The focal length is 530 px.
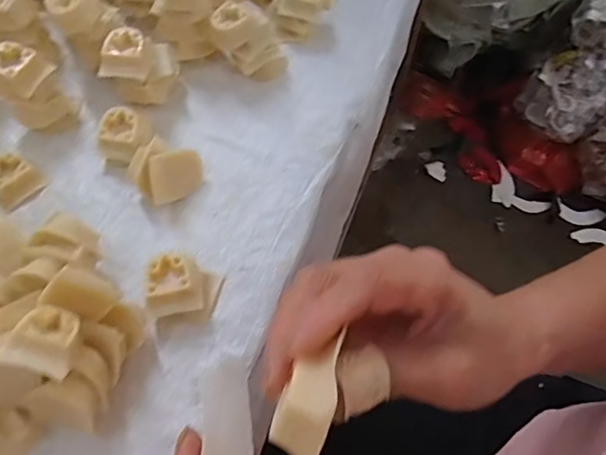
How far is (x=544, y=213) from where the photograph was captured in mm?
1232

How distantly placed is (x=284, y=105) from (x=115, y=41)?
14.7cm

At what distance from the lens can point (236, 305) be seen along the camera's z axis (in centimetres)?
38.5

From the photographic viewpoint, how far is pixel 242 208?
0.424 meters

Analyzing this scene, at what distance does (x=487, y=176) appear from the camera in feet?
4.171

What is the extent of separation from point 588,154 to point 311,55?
929mm

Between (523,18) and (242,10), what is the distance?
91.1 cm

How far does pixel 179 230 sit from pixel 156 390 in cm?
11.9

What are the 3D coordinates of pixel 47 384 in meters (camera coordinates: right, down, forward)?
(-0.144, 0.088, 0.305)

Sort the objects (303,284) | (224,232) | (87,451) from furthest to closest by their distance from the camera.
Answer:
(224,232)
(87,451)
(303,284)

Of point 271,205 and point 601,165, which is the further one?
point 601,165

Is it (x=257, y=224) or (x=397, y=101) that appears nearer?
(x=257, y=224)

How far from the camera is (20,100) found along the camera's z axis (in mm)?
420

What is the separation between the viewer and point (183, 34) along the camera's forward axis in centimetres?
46.3

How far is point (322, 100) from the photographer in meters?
0.465

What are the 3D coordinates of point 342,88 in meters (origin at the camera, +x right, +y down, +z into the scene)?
(0.036, -0.126, 0.471)

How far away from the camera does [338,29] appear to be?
0.513 meters

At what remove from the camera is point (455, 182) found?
1.263m

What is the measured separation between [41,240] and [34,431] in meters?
0.119

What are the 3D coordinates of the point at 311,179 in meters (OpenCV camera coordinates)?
(0.007, -0.040, 0.435)

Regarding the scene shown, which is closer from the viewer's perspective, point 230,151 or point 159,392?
point 159,392

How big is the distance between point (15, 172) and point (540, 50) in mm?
1210

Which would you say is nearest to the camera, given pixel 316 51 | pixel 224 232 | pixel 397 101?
pixel 224 232
